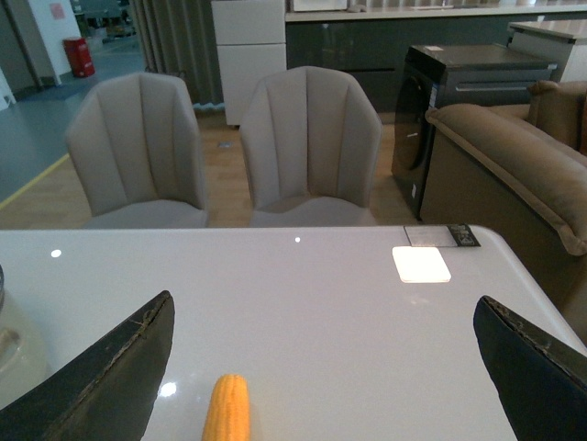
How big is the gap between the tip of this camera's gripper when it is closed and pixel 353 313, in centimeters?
49.5

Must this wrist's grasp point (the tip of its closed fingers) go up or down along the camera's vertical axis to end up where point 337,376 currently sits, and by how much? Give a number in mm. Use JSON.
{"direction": "down", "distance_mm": 175}

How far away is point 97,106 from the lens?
1259 millimetres

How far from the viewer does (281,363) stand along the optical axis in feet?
1.618

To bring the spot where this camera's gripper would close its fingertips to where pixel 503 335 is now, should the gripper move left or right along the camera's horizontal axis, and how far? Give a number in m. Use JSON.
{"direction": "right", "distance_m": 0.043}

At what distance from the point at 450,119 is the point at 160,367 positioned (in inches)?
67.42

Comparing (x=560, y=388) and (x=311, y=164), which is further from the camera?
(x=311, y=164)

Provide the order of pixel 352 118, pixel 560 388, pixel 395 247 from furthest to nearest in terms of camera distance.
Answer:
pixel 352 118
pixel 395 247
pixel 560 388

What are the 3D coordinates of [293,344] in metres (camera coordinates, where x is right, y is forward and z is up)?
(0.000, 0.523, -0.170)

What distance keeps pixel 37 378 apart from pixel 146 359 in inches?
18.66

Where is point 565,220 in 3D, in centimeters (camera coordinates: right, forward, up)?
(72.5, 96.5, 1.3)

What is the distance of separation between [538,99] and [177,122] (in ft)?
4.662

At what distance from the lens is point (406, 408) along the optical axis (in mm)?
439

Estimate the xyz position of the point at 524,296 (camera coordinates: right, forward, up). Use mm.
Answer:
(383, 602, -118)

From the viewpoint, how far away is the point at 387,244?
723 mm

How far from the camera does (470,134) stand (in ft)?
4.661

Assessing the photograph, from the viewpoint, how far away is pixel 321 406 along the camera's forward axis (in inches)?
17.22

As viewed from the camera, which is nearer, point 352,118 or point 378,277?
point 378,277

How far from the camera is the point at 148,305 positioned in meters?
0.090

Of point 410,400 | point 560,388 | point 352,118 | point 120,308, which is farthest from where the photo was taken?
point 352,118

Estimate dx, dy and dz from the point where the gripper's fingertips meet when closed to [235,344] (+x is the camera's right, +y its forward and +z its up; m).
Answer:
(-0.091, 0.420, -0.149)

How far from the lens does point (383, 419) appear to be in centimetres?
42.7

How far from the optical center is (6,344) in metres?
0.386

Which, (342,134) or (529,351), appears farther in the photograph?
(342,134)

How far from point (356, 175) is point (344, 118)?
0.204m

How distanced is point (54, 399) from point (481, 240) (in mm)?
790

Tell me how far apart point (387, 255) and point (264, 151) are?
28.10 inches
